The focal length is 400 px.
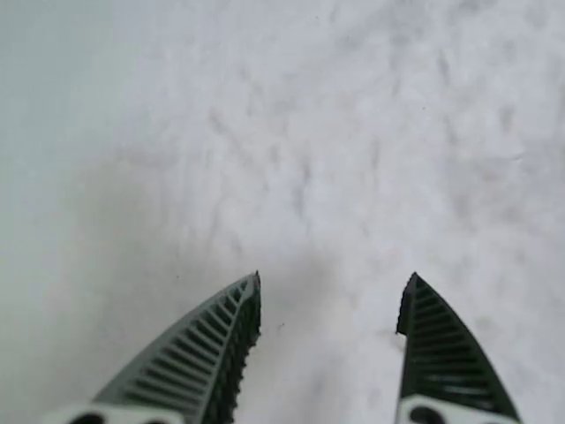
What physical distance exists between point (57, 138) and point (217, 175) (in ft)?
0.319

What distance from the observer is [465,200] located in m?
0.164

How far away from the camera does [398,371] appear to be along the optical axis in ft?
0.506

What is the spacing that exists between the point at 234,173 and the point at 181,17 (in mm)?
99

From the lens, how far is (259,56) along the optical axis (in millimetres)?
202

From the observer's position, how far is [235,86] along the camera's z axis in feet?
0.661

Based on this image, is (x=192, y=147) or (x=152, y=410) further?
(x=192, y=147)

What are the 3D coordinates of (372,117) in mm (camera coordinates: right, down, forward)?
(41, -43, 181)

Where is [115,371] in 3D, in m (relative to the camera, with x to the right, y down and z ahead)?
(-0.075, 0.071, 0.179)

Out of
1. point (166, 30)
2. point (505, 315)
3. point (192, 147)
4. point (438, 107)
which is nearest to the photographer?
point (505, 315)

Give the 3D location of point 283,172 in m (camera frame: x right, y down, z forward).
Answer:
(0.001, -0.019, 0.184)

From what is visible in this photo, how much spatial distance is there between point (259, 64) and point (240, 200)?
7.1cm

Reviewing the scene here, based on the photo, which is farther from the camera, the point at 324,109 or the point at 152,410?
the point at 324,109

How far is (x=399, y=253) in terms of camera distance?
0.539ft

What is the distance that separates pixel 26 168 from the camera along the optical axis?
0.715 ft

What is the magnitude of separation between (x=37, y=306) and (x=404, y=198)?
0.595 feet

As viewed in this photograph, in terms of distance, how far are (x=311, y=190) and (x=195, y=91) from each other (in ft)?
0.270

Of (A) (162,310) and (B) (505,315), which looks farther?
(A) (162,310)

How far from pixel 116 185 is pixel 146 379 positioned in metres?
0.143

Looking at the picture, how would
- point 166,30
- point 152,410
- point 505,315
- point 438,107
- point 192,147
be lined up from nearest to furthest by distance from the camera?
point 152,410, point 505,315, point 438,107, point 192,147, point 166,30

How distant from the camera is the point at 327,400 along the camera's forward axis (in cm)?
15.7

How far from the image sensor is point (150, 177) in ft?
0.654

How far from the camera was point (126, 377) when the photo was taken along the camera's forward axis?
0.265 feet
